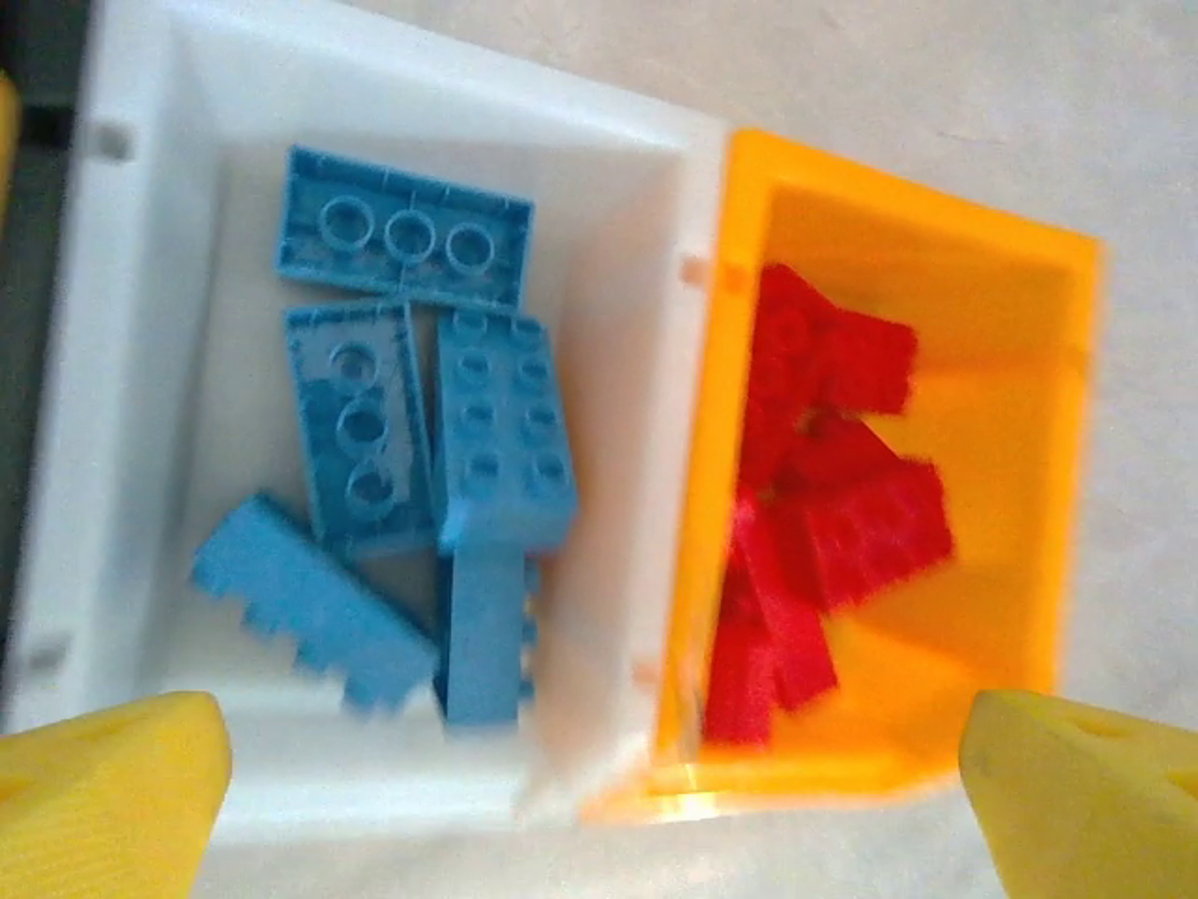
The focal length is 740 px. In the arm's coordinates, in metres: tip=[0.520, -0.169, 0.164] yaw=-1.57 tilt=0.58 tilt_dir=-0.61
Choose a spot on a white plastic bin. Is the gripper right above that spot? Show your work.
White plastic bin: pixel (109, 585)
Going straight down, the gripper lands at: (451, 594)
Offset right in the picture ≈ -0.069 m
Offset up in the picture ≈ 0.011 m
Picture right, in the arm's axes = (cos(yaw), sin(yaw)) = (cos(-1.57), sin(-1.57)) = (0.001, -1.000)
Picture up, in the arm's axes = (-sin(yaw), cos(yaw)) = (1.000, 0.001)
Move = offset right × picture right + offset up × picture up = -0.069 × (0.001, -1.000) + 0.011 × (1.000, 0.001) = (0.011, 0.069) m
Target = tip + move = (0.520, -0.169) + (0.011, 0.069) = (0.531, -0.100) m
Length of the move = √(0.011² + 0.069²) = 0.070 m
Lined up (within 0.02 m)? 0.070 ≥ 0.02, so no
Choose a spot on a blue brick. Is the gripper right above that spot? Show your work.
Blue brick: pixel (377, 229)
Going straight down, the gripper lands at: (451, 594)
Offset right in the picture ≈ -0.018 m
Offset up in the picture ≈ 0.094 m
Picture right, in the arm's axes = (cos(yaw), sin(yaw)) = (cos(-1.57), sin(-1.57)) = (0.001, -1.000)
Picture up, in the arm's axes = (-sin(yaw), cos(yaw)) = (1.000, 0.001)
Move = offset right × picture right + offset up × picture up = -0.018 × (0.001, -1.000) + 0.094 × (1.000, 0.001) = (0.094, 0.018) m
Target = tip + move = (0.520, -0.169) + (0.094, 0.018) = (0.614, -0.151) m
Length of the move = √(0.094² + 0.018²) = 0.096 m
Lined up (within 0.02 m)? 0.096 ≥ 0.02, so no
